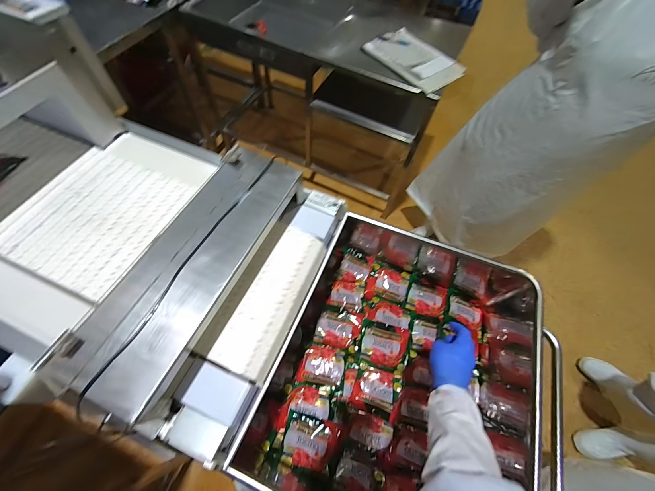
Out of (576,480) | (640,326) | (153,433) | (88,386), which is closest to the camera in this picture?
(88,386)

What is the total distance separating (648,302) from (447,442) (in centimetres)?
176.8

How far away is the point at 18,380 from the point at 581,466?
56.89 inches

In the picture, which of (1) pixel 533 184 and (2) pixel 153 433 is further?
(1) pixel 533 184

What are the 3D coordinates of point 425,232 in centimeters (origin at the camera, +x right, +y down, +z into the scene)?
(51.3, -6.8, 144.3)

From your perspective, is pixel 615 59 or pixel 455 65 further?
pixel 455 65

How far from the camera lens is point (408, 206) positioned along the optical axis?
1.616m

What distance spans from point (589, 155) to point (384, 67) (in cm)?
68.0

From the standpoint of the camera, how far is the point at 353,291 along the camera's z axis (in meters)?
0.906

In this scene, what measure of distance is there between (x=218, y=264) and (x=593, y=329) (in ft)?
5.850

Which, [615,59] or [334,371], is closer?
[615,59]

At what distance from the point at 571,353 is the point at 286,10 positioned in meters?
2.443

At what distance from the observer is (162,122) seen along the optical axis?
1.859 m

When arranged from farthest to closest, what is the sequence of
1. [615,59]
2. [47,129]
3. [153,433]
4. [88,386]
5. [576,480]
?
[576,480] > [47,129] > [615,59] > [153,433] > [88,386]

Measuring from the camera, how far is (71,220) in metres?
0.589

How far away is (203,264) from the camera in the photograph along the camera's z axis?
0.462 metres

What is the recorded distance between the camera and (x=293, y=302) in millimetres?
550

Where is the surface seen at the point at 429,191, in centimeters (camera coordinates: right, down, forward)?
(47.1, -25.1, 127.2)

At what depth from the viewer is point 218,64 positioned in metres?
1.902

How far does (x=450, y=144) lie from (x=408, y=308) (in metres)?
0.669

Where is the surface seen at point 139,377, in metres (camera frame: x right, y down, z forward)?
(-0.258, 0.181, 0.377)

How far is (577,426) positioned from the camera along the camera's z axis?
119.2 centimetres

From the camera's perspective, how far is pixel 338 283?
2.996 feet
